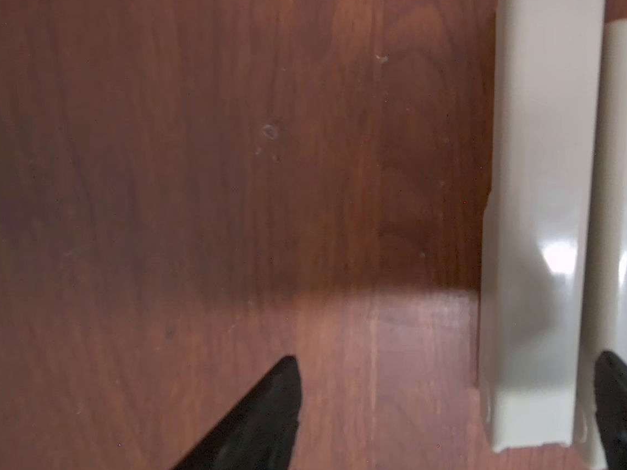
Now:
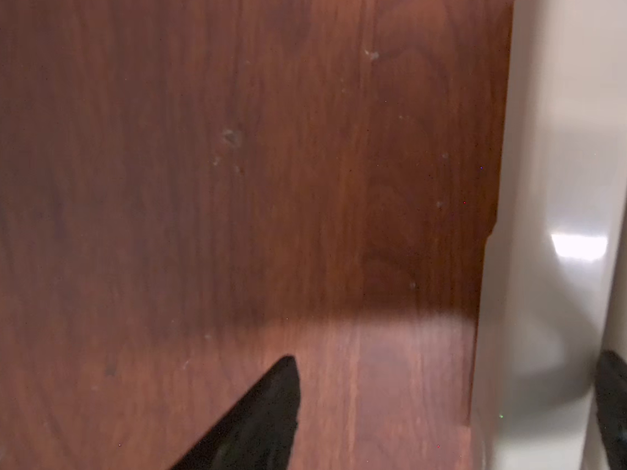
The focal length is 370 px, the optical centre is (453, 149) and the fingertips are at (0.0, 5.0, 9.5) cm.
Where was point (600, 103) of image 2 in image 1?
[562, 87]
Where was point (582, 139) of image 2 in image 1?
[549, 118]
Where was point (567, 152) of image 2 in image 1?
[537, 130]
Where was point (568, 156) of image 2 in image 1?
[538, 133]
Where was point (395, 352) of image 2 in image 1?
[410, 317]
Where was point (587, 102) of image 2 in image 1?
[550, 86]
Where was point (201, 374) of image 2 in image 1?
[244, 337]
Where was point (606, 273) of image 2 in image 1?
[580, 247]
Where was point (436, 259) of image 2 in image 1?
[442, 232]
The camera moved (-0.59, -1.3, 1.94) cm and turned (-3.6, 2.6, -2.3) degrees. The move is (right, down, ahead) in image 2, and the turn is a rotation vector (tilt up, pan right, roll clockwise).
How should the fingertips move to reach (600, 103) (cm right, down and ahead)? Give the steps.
Same point in image 1: (562, 87)
Lens distortion: small
Without the rotation = (562, 87) rotated by (3.6, -2.6, 2.3) degrees = (548, 68)
Disparity in x = 548 − 600 = -52 px
Pixels from centre = 548 − 453 = 95 px
Depth = (focal length × move right − pixels from centre × move ahead) ÷ disparity = (370 × (-0.59) − 95 × 1.94) ÷ (-52) = (-218.3 − 184.3) ÷ (-52) = -402.6 ÷ (-52) = 7.7 cm
Right of the camera = (x − centre x) × depth ÷ focal length = (600 − 453) × 7.7 ÷ 370 = 3.1 cm
Down from the camera = (y − centre y) × depth ÷ focal length = (103 − 149) × 7.7 ÷ 370 = -1.0 cm
From the fingertips = (right, down, depth) − fingertips = (3.1, -1.0, 7.7) − (0.0, 5.0, 9.5) = (3.1, -6.0, -1.8) cm
Would the fingertips close on that exact spot? no
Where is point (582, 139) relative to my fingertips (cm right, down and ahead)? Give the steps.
Same point in image 1: (549, 118)
Lens distortion: small
Without the rotation = (549, 118) rotated by (3.6, -2.6, 2.3) degrees = (533, 98)
Disparity in x = 533 − 582 = -49 px
Pixels from centre = 533 − 453 = 80 px
Depth = (focal length × move right − pixels from centre × move ahead) ÷ disparity = (370 × (-0.59) − 80 × 1.94) ÷ (-49) = (-218.3 − 155.2) ÷ (-49) = -373.5 ÷ (-49) = 7.6 cm
Right of the camera = (x − centre x) × depth ÷ focal length = (582 − 453) × 7.6 ÷ 370 = 2.6 cm
Down from the camera = (y − centre y) × depth ÷ focal length = (139 − 149) × 7.6 ÷ 370 = -0.2 cm
From the fingertips = (right, down, depth) − fingertips = (2.6, -0.2, 7.6) − (0.0, 5.0, 9.5) = (2.6, -5.2, -1.9) cm
Would the fingertips close on that exact spot? no
